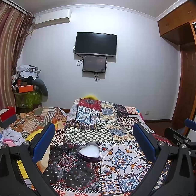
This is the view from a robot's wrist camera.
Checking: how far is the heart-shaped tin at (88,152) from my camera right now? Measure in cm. 35.2 cm.
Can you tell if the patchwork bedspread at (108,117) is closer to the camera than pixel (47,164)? No.
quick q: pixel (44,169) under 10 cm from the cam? No.
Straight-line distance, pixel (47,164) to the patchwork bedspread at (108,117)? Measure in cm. 64.8 cm.
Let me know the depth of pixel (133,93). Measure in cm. 172.9 cm.
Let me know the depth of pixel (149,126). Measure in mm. 1744 mm.
